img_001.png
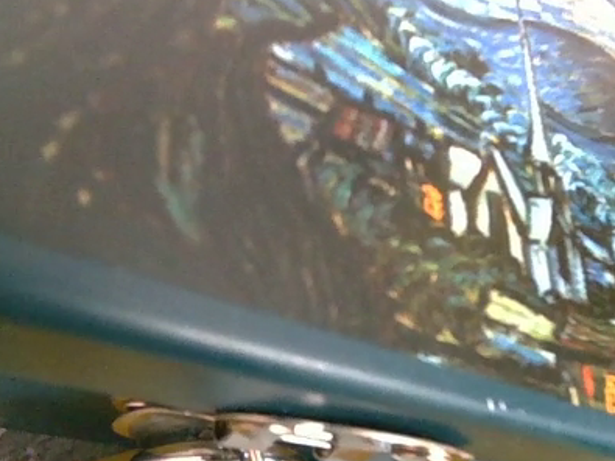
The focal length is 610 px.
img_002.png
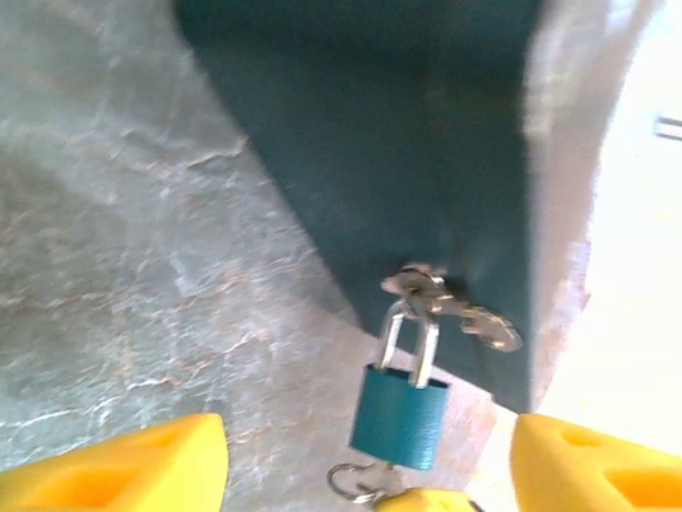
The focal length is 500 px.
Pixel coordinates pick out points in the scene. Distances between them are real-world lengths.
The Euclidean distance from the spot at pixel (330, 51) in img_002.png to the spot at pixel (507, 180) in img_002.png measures 3.3 cm.
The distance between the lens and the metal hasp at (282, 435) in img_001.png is 6.5 cm.
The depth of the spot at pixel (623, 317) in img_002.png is 64.7 cm.
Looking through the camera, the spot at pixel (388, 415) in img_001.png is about 6.1 cm away.
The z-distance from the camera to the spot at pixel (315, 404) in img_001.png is 5.8 cm.
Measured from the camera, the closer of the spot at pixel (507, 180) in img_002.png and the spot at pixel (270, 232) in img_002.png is the spot at pixel (507, 180) in img_002.png.
